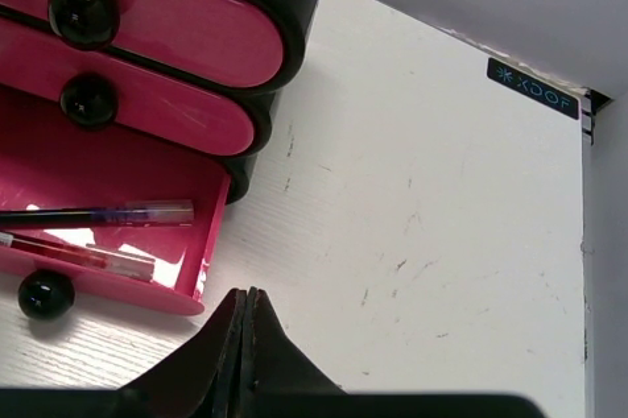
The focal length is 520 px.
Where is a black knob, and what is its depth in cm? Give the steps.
Pixel: (82, 5)
Opposite edges: (49, 14), (119, 14)
Size in the image = 119 - 49 = 70 px
Real size ≈ 2.9 cm
Depth = focal length * real size / size in the image = 520 * 2.9 / 70 = 21.5 cm
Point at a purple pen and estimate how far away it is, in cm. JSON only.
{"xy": [170, 211], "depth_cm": 34.6}
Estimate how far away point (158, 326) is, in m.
0.33
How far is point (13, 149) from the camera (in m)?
0.34
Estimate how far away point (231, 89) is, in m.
0.26
